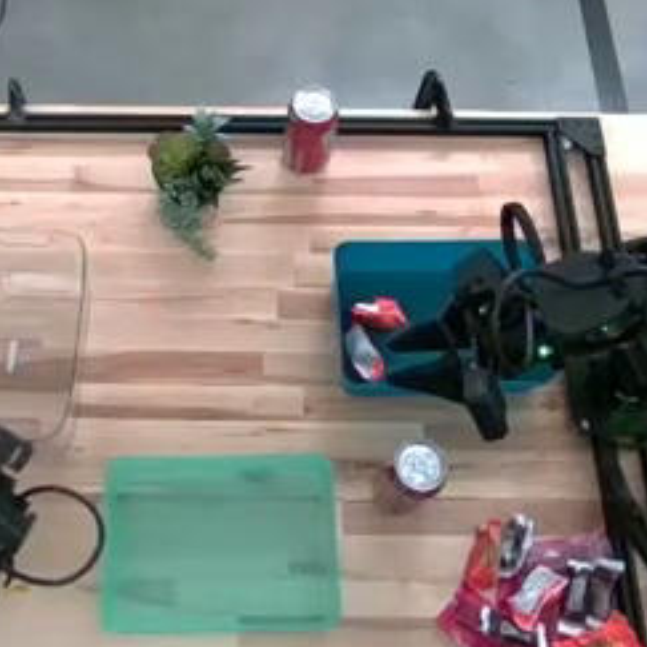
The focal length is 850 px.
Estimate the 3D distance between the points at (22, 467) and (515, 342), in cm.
50.4
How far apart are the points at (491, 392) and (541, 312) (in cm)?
8.5
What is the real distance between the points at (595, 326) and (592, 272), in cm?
3.9
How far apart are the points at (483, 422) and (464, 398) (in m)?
0.027
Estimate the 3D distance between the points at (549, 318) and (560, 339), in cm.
1.9
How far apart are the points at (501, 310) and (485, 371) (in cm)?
5.2
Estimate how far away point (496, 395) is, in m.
0.655
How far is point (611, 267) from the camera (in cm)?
60.5
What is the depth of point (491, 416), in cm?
65.9
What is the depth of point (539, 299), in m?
0.700
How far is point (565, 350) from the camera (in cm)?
68.7
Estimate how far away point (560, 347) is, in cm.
68.6
